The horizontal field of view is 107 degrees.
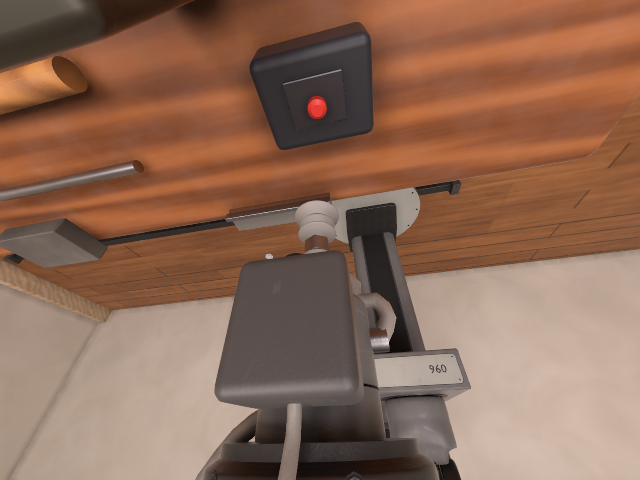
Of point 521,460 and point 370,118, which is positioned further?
point 521,460

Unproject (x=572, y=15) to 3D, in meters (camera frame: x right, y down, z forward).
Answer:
(0.218, -0.194, 0.205)

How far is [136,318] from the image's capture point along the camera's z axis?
2.287 meters

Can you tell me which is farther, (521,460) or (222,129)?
(521,460)

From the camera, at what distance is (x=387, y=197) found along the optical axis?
100.0cm

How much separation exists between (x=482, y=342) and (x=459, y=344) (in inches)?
5.74

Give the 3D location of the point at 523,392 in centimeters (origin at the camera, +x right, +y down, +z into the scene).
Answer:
(119.6, 89.6, 139.7)

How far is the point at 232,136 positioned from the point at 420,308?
187.5 cm

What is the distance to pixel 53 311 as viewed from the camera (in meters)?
2.016

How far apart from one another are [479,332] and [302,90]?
196.8 centimetres

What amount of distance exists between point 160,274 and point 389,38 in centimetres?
220.0

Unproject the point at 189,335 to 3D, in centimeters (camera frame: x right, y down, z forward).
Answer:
(-113.2, 82.8, 206.2)

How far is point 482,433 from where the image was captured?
52.17 inches

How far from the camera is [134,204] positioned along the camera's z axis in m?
0.361

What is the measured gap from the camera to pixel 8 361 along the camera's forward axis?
67.96 inches

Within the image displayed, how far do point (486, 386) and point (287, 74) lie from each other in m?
1.927

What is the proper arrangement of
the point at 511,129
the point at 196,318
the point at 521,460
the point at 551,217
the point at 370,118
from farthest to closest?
the point at 196,318
the point at 551,217
the point at 521,460
the point at 511,129
the point at 370,118

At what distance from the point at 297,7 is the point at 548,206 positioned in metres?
1.825

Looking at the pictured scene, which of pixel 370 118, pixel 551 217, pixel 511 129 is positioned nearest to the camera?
pixel 370 118

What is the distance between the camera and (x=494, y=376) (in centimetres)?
147.0

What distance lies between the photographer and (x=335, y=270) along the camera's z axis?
6.3 cm

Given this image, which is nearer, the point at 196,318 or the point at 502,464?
the point at 502,464

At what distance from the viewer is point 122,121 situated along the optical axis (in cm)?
26.6
